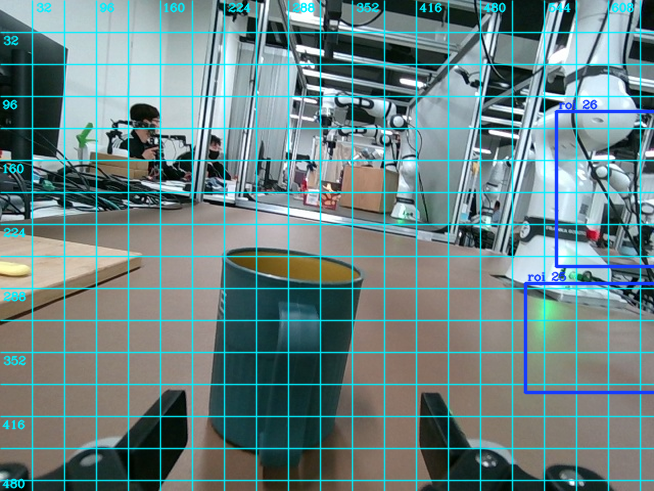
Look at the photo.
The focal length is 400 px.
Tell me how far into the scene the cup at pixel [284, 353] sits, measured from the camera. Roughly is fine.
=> around 17 cm
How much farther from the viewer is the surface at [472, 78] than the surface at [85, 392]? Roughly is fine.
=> around 192 cm
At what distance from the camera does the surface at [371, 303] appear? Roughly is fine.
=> around 52 cm
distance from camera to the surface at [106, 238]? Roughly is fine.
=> around 64 cm
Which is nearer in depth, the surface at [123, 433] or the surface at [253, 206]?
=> the surface at [123, 433]
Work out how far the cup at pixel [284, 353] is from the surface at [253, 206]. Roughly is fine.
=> around 191 cm
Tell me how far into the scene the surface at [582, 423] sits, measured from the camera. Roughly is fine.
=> around 29 cm
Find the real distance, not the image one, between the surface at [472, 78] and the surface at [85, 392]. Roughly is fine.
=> around 236 cm
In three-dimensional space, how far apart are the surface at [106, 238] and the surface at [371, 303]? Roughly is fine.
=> around 44 cm
